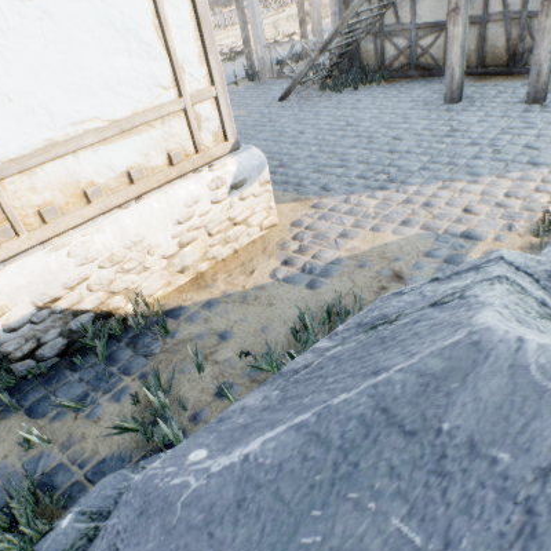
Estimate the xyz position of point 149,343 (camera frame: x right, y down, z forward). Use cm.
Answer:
(-119, 66, 410)

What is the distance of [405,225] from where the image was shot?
5.09m

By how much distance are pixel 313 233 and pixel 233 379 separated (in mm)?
2368

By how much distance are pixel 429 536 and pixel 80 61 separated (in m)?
4.21

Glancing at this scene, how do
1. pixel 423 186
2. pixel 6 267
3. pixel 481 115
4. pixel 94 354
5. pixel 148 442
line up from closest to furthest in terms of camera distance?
pixel 148 442
pixel 6 267
pixel 94 354
pixel 423 186
pixel 481 115

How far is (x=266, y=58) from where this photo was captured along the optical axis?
1339 centimetres

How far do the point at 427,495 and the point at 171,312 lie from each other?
3556 mm

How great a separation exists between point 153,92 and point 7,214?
176 cm

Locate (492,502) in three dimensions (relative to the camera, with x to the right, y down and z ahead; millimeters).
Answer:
(601, 632, 1193)

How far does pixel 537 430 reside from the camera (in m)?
1.21

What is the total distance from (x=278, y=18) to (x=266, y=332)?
3466 cm

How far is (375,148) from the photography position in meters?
7.30

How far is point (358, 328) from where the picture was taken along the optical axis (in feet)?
6.86

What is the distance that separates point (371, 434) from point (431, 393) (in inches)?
9.1

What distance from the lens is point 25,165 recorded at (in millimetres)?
3724

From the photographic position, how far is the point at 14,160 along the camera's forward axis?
369cm

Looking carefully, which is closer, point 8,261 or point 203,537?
point 203,537

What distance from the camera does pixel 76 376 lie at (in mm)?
3887

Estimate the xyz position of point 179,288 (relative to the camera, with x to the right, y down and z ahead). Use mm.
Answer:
(-1055, 162, 4818)

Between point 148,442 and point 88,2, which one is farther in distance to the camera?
point 88,2

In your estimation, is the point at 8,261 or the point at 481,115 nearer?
the point at 8,261

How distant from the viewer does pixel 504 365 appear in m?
1.29

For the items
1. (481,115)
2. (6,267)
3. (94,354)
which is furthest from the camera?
(481,115)
